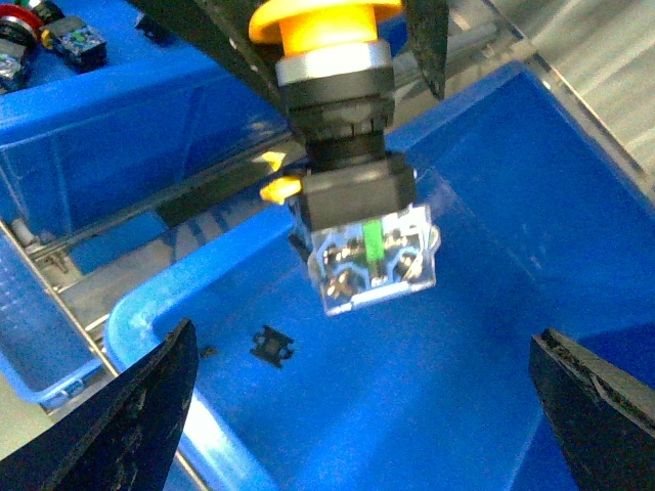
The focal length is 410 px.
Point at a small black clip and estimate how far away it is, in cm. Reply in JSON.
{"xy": [271, 347], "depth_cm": 35.6}
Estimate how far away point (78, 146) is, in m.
0.24
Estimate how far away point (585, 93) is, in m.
0.82
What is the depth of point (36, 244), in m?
0.33
